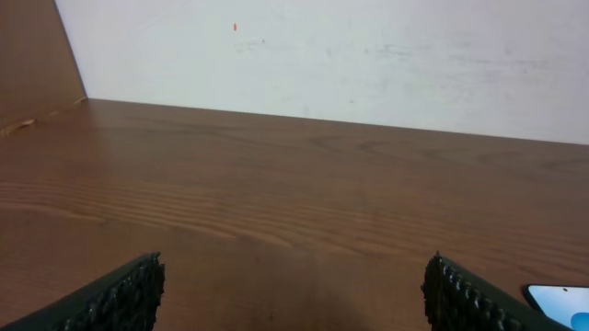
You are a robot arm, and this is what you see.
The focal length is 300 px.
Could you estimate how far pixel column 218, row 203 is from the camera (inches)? Estimated at 14.7in.
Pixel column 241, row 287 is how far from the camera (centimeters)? It's about 27.6cm away.
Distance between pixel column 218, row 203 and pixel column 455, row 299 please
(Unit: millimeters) I get 328mm.
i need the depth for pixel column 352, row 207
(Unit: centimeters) Around 38.2cm.
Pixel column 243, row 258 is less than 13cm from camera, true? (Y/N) N
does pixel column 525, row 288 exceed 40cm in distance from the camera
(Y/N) N
